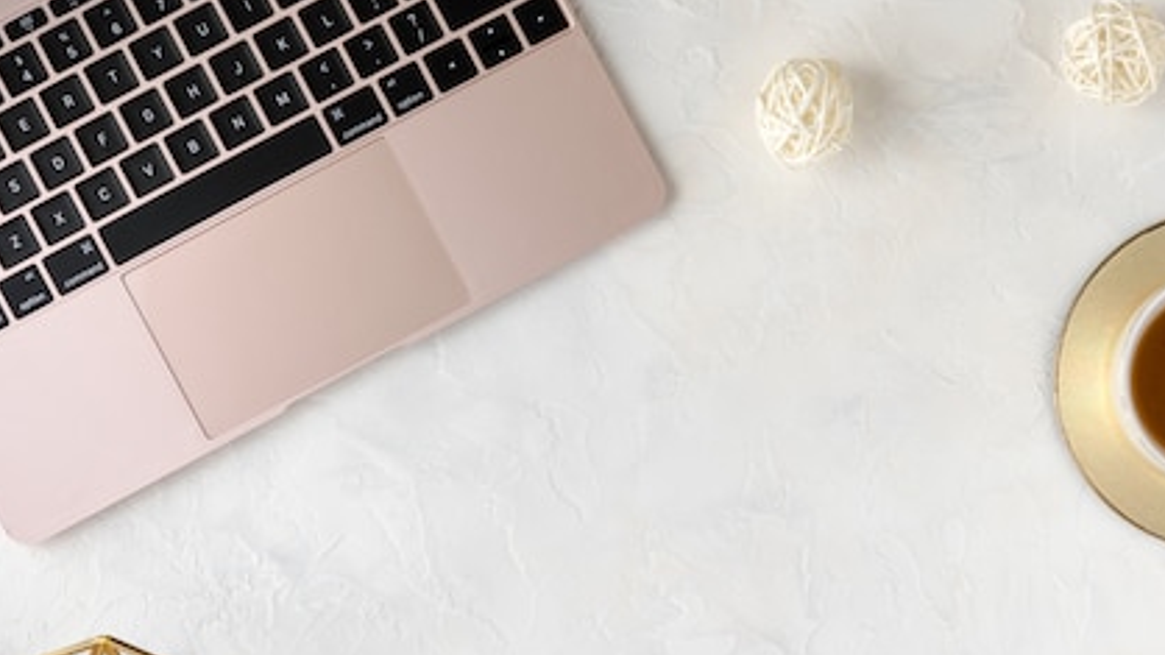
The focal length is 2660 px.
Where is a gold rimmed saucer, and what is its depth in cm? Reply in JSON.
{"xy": [1099, 360], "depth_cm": 101.2}
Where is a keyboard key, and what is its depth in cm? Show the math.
Position in the image: (215, 190)
Opposite edges: (110, 246), (324, 135)
Size in pixels = sqrt((324 - 110)**2 + (246 - 135)**2) = 241 px
Physical size ~ 9.0 cm
Distance from the camera = focal length * physical size / size in pixels = 2660 * 9.0 / 241 = 99.3 cm
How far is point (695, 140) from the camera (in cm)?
101.6
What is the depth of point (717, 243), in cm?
101.9
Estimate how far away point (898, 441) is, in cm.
102.4
